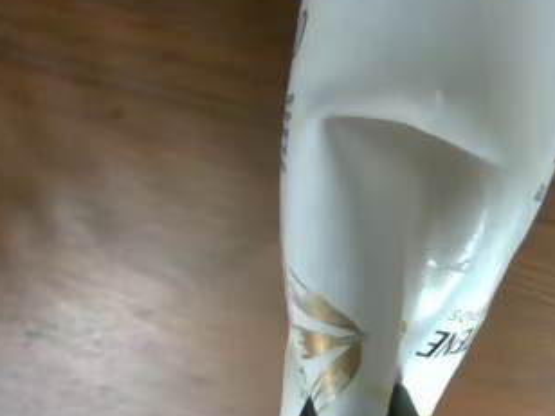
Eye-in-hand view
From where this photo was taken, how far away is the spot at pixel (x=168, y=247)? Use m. 0.187
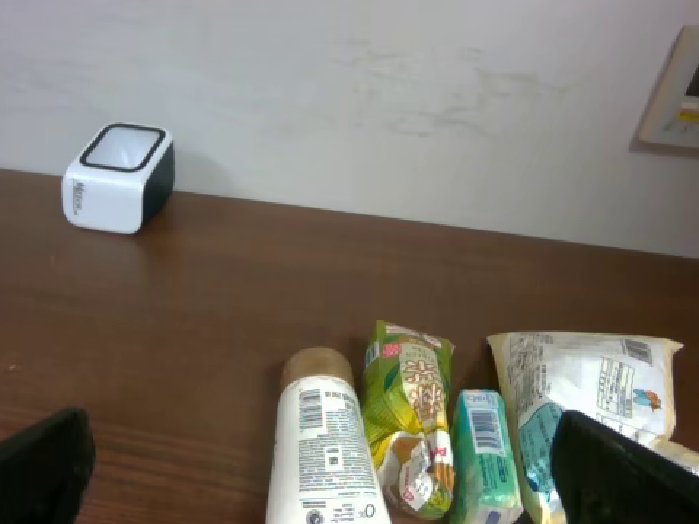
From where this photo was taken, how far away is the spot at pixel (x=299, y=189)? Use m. 0.626
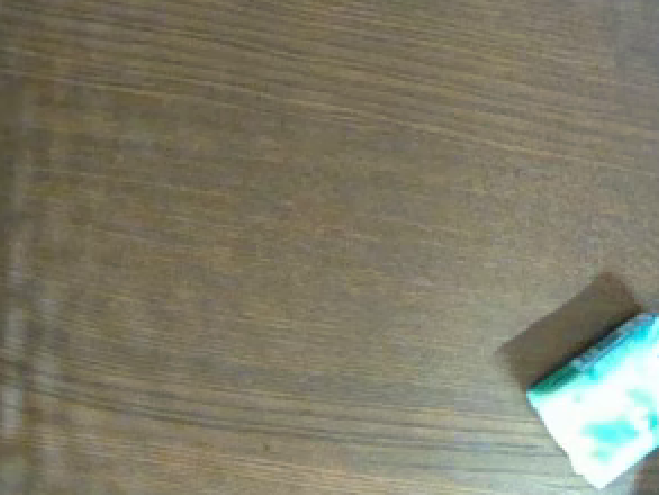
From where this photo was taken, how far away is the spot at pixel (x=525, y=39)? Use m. 0.375
